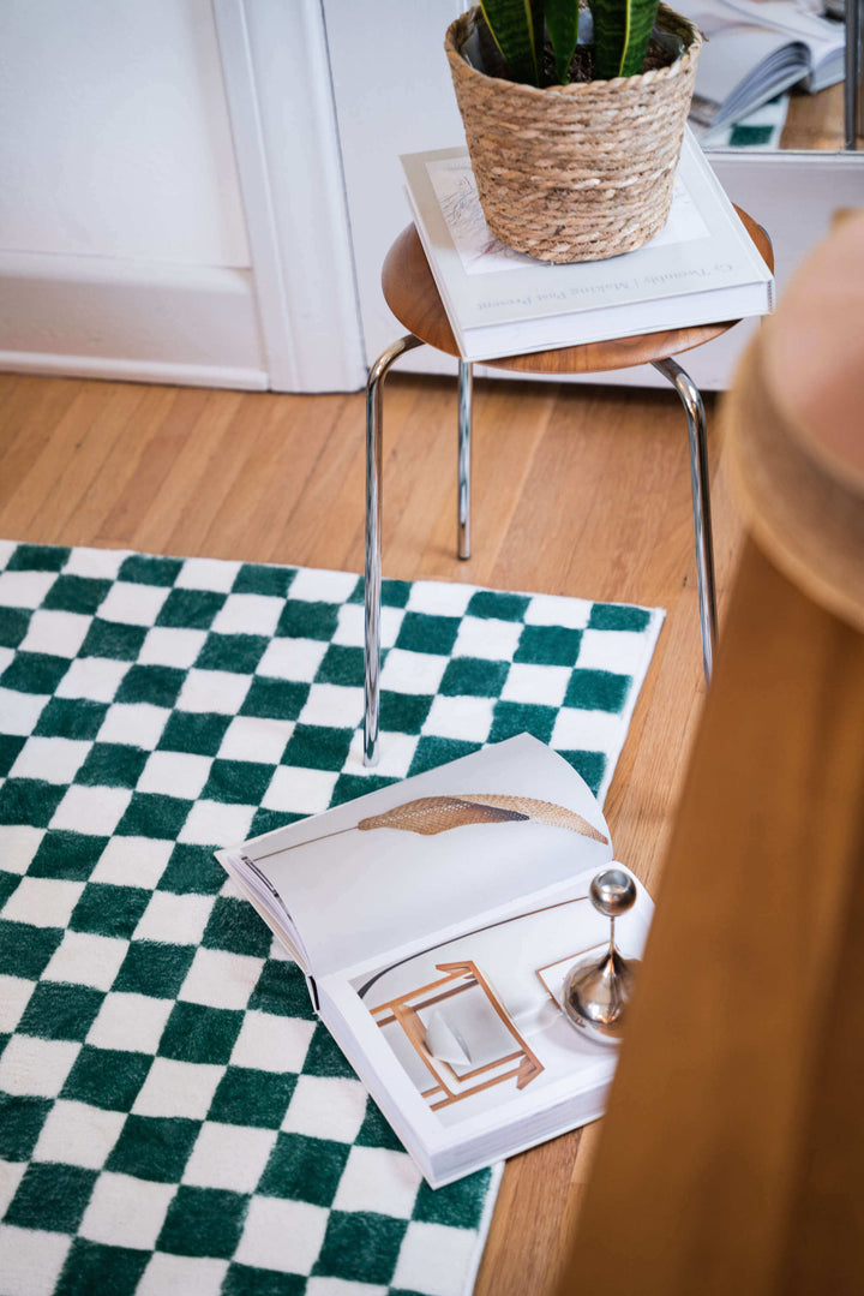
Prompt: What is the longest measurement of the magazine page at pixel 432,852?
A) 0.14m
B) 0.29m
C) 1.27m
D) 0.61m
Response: B)

